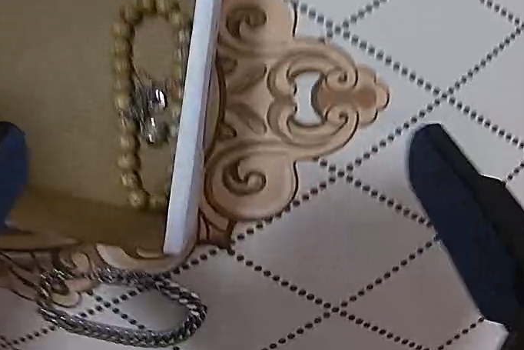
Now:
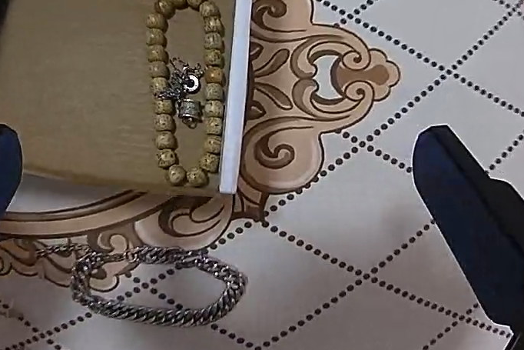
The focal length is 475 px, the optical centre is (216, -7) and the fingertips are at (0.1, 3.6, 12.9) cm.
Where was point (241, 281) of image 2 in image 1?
[203, 308]
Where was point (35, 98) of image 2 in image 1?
out of view
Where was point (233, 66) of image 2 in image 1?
[188, 91]
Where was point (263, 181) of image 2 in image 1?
[231, 207]
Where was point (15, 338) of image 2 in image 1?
out of view
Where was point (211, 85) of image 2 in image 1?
[177, 104]
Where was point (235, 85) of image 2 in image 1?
[189, 113]
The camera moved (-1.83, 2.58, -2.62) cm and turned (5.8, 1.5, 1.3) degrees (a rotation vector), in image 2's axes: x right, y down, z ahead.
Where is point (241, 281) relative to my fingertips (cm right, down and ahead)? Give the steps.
Same point in image 1: (203, 308)
Lens distortion: too large to triangulate
Estimated depth ≈ 19.0 cm
Right of the camera ≈ 1.2 cm
Down from the camera ≈ 13.3 cm
From the fingertips = (right, down, depth) - fingertips = (1.2, 13.3, 19.0) - (0.1, 3.6, 12.9) = (1.1, 9.7, 6.1) cm
Between the fingers? no
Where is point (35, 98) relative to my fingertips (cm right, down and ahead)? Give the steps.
Same point in image 1: out of view, so can't triangulate
Estimated depth ≈ 22.9 cm
Right of the camera ≈ -9.3 cm
Down from the camera ≈ 5.4 cm
From the fingertips = (right, down, depth) - fingertips = (-9.3, 5.4, 22.9) - (0.1, 3.6, 12.9) = (-9.4, 1.8, 10.0) cm
Between the fingers? no
